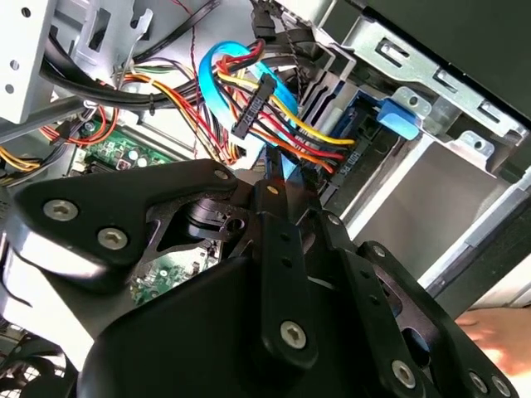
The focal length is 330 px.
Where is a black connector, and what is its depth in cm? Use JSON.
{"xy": [268, 83], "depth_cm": 12.3}
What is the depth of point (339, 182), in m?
0.148
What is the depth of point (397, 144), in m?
0.149
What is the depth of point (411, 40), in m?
0.114
